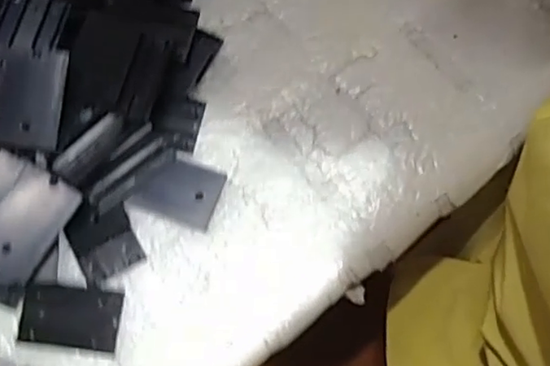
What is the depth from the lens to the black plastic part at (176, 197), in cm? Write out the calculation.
Edges: (136, 177), (216, 209)
True span across the line of sight ~ 5.1 cm
Span in pixels = sqrt((216 - 136)**2 + (209 - 177)**2) = 86 px
Focal length ~ 600 px
Distance = focal length * true span / span in pixels = 600 * 5.1 / 86 = 35.6 cm
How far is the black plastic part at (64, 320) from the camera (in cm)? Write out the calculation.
Edges: (20, 309), (120, 323)
True span across the line of sight ~ 5.6 cm
Span in pixels = sqrt((120 - 20)**2 + (323 - 309)**2) = 101 px
Distance = focal length * true span / span in pixels = 600 * 5.6 / 101 = 33.3 cm
